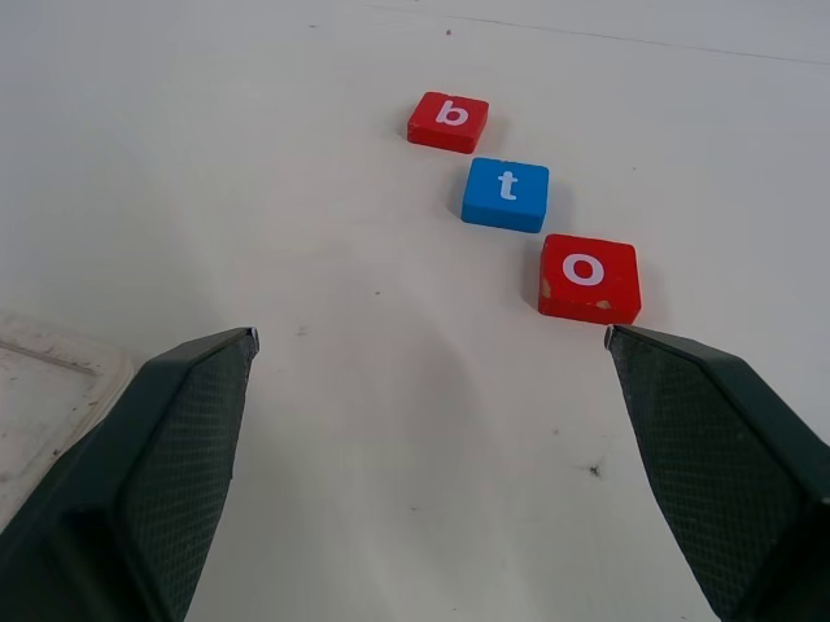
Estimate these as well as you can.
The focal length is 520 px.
Operator: I want the one farther from the camera, the blue block located at column 506, row 195 or the red block located at column 448, row 122.
Robot: The red block.
Operator: Check whether the blue block located at column 506, row 195 measures more than 2.3 inches from side to side. (yes/no)
Robot: No.
